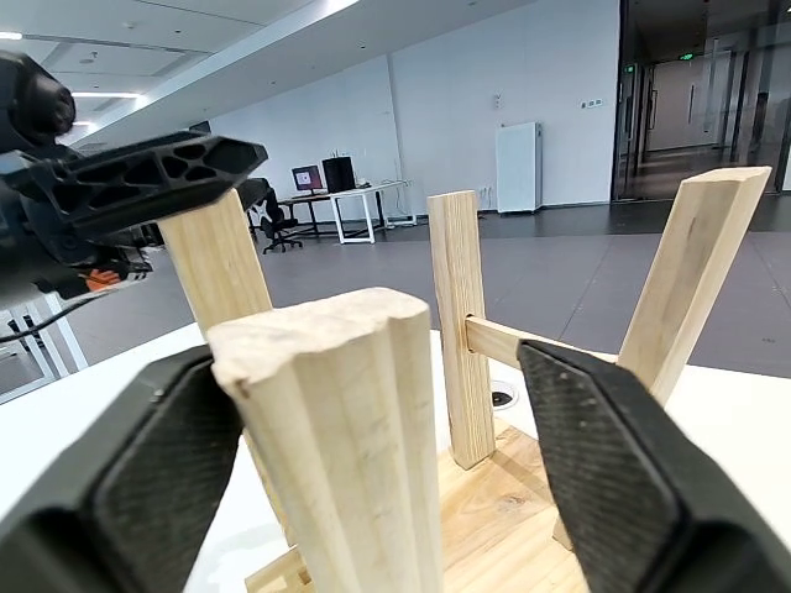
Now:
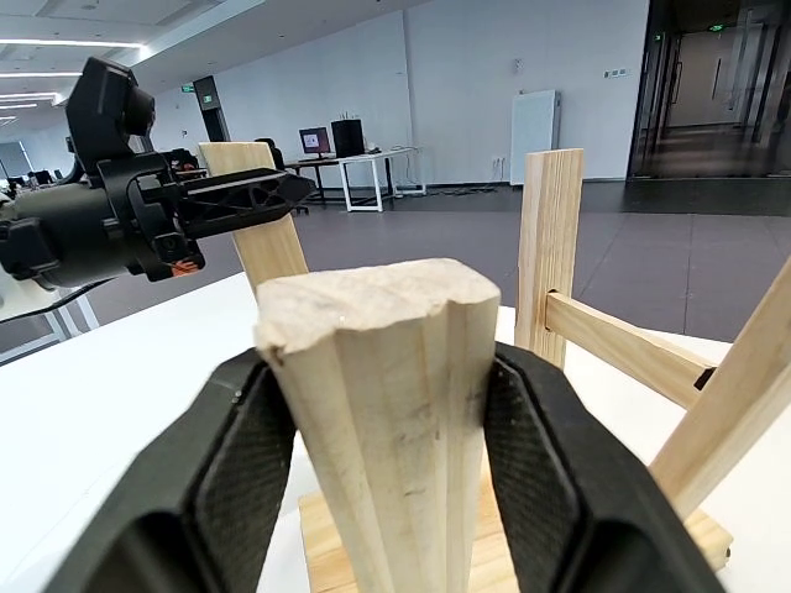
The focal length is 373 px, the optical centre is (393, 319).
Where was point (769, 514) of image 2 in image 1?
hidden
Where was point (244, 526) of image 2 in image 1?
on the gripper
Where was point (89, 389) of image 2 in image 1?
[57, 436]
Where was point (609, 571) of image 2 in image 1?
on the gripper
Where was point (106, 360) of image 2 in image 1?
[78, 405]
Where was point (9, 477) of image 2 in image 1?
out of view
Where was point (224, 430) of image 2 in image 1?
on the gripper
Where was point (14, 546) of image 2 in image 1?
out of view
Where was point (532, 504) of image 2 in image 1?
on the gripper
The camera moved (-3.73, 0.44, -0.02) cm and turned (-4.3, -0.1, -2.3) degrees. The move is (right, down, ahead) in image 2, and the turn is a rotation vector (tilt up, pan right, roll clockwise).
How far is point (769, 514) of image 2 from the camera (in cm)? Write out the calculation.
Match in image 1: hidden, so can't triangulate
Depth ≈ 24.2 cm
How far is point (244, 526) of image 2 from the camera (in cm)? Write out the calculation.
Match in image 1: it moves with the camera, so can't triangulate
Depth ≈ 6.6 cm
